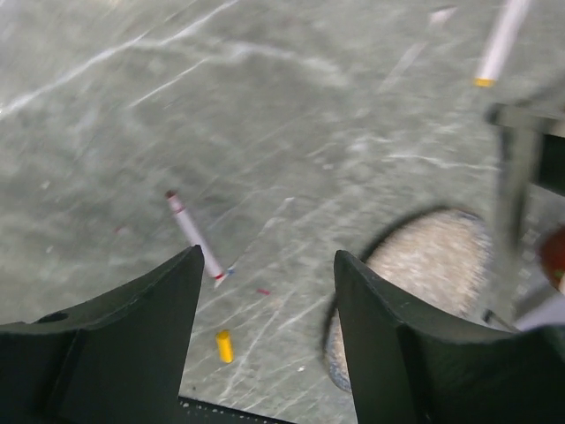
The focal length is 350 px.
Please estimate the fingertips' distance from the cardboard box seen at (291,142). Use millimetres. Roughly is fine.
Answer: not visible
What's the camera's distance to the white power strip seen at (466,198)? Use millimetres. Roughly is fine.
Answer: not in frame
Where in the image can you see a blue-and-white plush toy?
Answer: not found
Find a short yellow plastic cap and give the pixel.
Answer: (225,345)
